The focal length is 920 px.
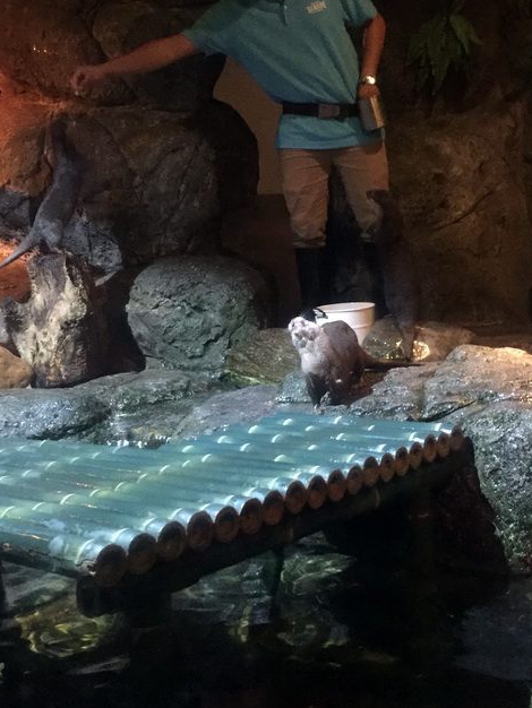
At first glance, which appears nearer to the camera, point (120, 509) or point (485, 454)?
point (120, 509)

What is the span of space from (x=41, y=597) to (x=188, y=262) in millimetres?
3595

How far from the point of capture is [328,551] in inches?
190

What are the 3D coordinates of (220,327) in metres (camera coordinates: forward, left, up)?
(7.36, 0.36, 0.22)

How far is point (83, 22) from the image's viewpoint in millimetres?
8069

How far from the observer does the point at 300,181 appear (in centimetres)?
662

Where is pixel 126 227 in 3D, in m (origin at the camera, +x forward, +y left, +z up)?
(7.85, 1.19, 1.08)

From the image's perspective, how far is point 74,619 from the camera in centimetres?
430

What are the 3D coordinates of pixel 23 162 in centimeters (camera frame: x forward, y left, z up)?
(803, 211, 167)

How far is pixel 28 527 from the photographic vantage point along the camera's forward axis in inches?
117

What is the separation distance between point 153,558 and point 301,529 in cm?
76

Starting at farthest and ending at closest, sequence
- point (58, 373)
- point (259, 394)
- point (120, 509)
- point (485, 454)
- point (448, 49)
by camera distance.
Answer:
1. point (448, 49)
2. point (58, 373)
3. point (259, 394)
4. point (485, 454)
5. point (120, 509)

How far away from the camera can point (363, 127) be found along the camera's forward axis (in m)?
6.43

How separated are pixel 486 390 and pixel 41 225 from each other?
4.15m

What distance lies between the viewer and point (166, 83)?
7.88 meters

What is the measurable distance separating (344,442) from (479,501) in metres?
0.87

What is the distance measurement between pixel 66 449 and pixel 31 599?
0.82 meters

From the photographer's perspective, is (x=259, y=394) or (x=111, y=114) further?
(x=111, y=114)

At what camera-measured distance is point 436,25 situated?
821 centimetres

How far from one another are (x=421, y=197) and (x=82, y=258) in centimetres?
321

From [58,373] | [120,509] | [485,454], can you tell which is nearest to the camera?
[120,509]

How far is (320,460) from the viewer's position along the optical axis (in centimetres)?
363

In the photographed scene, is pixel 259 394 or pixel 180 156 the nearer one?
pixel 259 394
